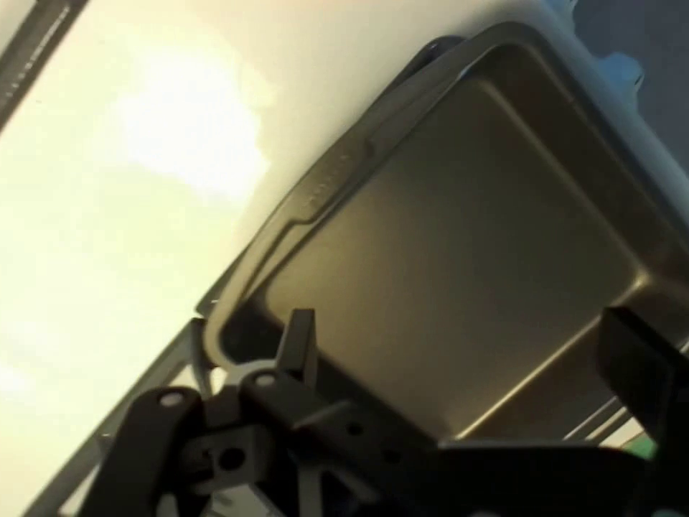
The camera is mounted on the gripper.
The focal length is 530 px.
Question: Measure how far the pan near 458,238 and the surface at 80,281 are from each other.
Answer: 236 mm

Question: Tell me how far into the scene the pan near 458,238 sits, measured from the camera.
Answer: 334 mm

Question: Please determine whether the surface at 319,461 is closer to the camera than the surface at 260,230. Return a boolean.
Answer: True

